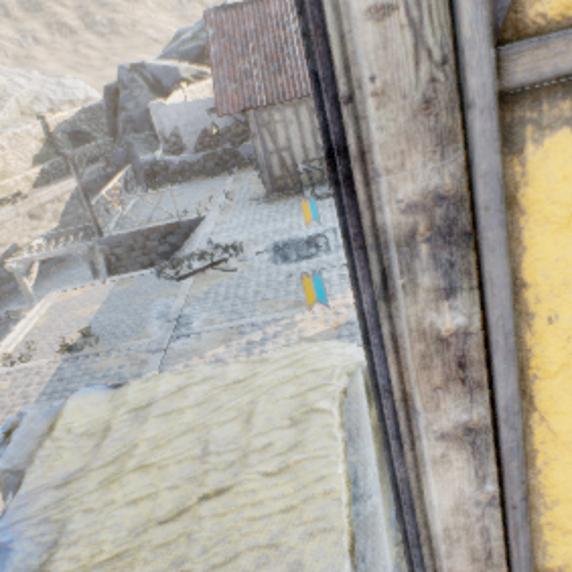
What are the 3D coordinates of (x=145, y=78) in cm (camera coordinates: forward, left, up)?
(3836, 799, 1160)

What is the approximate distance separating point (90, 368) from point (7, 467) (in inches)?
349

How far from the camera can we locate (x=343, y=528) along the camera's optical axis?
11.2ft

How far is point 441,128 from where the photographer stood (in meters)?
1.58

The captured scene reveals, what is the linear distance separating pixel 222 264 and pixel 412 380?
15.8 meters

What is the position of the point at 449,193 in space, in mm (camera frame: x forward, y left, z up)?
(1641, -409, 222)

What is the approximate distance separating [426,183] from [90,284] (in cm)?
1787

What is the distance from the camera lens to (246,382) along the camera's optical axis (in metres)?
5.08

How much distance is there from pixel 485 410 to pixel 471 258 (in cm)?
49

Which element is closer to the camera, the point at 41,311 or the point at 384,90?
the point at 384,90

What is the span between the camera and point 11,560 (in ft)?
12.4

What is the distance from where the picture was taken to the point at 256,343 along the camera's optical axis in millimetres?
12699

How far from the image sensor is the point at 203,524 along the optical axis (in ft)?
12.0

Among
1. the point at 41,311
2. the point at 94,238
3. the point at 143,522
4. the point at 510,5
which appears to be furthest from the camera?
the point at 94,238

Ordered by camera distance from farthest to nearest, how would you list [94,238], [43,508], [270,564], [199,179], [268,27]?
[199,179]
[94,238]
[268,27]
[43,508]
[270,564]

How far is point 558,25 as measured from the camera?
1.49m

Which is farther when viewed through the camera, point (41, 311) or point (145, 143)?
point (145, 143)

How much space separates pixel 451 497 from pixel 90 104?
139ft

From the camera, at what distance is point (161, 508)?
3.90m

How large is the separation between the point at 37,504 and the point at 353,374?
7.96ft

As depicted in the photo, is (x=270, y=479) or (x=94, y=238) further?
(x=94, y=238)

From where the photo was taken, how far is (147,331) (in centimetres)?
1458

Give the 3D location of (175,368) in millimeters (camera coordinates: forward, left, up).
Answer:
(12538, 2138, -1653)
